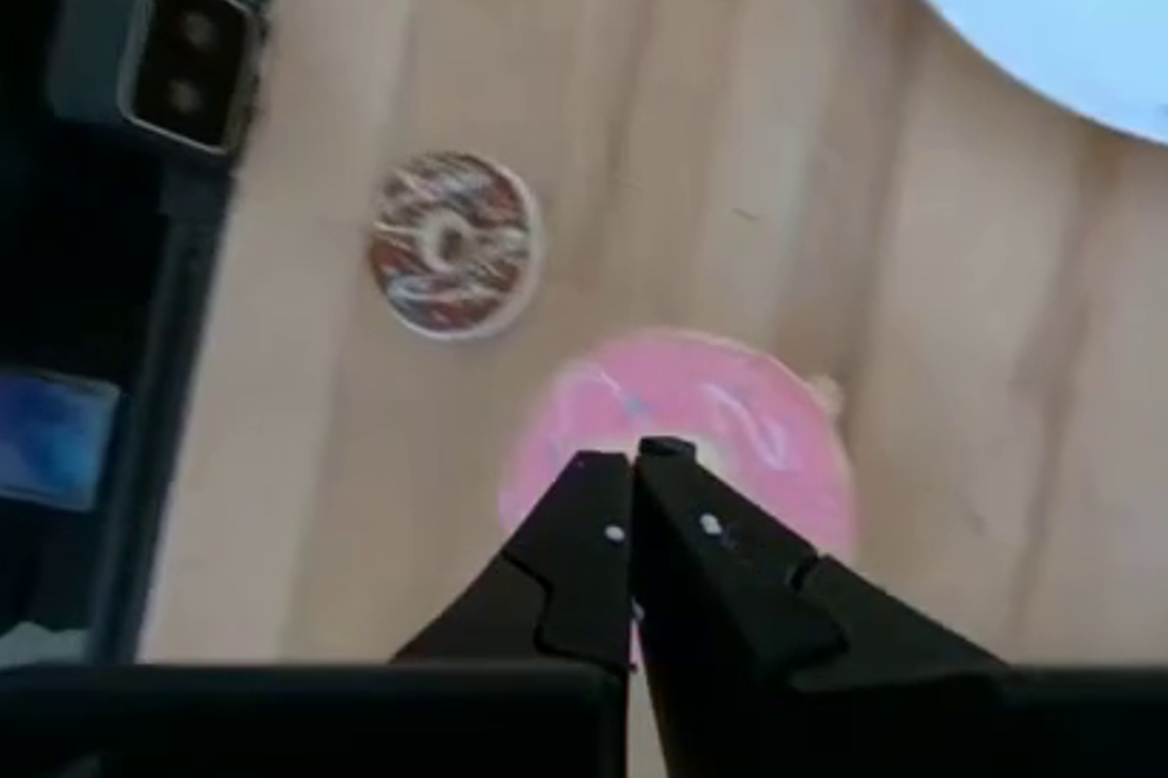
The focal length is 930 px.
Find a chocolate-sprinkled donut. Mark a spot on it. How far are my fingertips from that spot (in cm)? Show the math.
Where the fingertips would meet: pixel (626, 473), depth ≈ 10.9 cm
Chocolate-sprinkled donut: pixel (451, 240), depth ≈ 24.0 cm
Forward = object depth - fingertip depth = 24.0 - 10.9 = 13.1 cm
Right of the fingertips ≈ -3.3 cm
Down from the fingertips ≈ -3.8 cm
Distance = sqrt(forward^2 + right^2 + down^2) = sqrt(13.1^2 + (-3.3)^2 + (-3.8)^2) = 14.0 cm
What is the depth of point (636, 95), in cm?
24.5
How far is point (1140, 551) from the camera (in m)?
0.210
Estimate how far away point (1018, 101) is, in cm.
22.1
